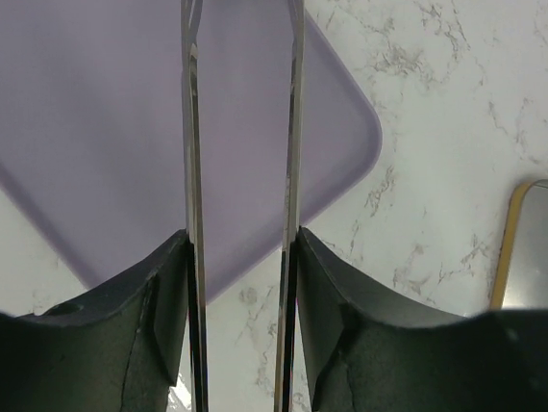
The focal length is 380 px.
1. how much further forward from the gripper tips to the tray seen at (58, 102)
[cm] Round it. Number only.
11
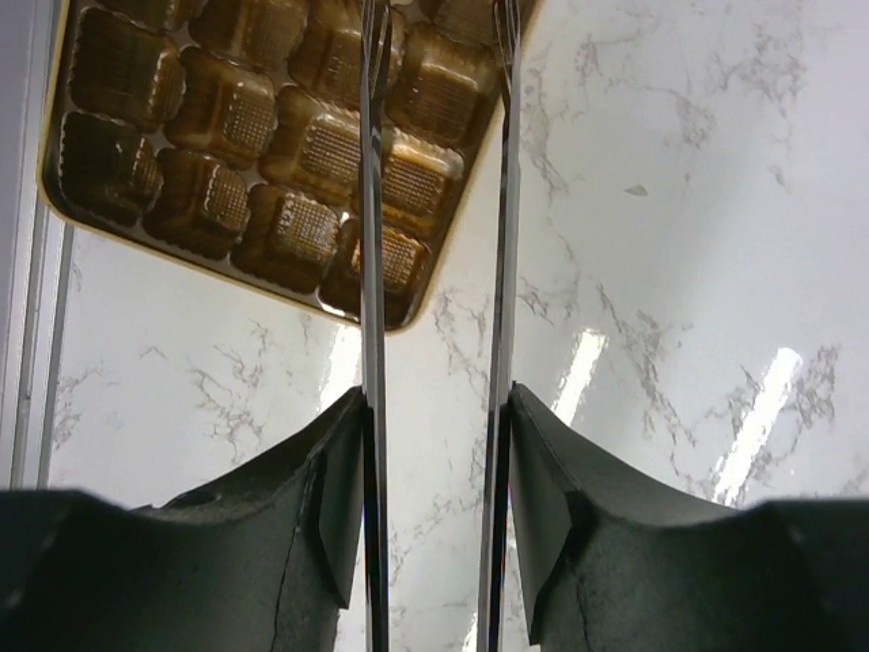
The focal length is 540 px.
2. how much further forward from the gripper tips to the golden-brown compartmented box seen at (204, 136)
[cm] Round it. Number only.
16
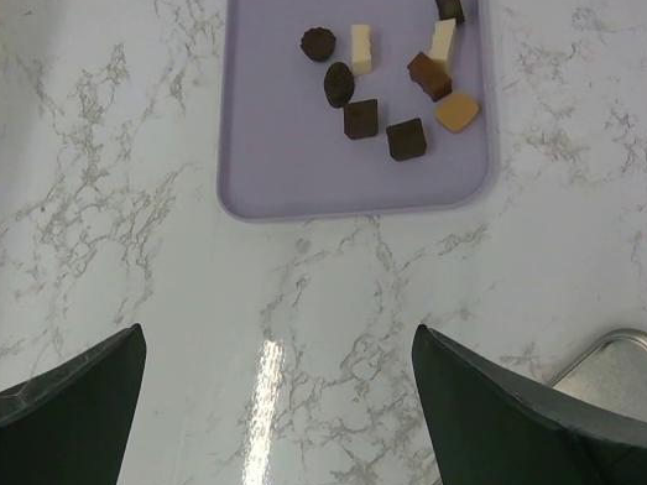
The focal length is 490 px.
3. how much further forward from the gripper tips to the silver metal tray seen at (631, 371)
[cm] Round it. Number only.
7
